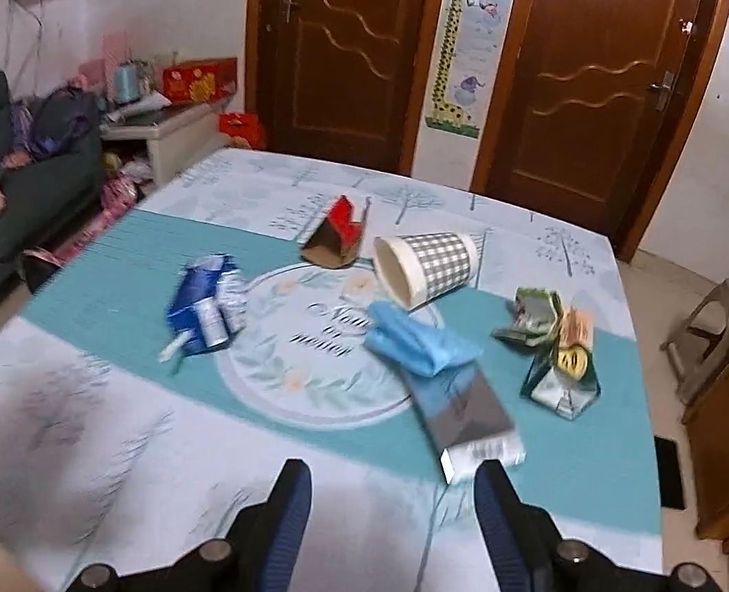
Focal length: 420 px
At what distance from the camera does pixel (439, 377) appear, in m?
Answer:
0.31 meters.
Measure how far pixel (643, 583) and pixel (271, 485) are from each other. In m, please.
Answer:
0.24 meters.
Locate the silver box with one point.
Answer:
(463, 416)
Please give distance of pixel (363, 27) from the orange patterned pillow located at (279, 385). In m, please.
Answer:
I'd need a view that shows the orange patterned pillow, and this one doesn't.
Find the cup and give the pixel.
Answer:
(426, 268)
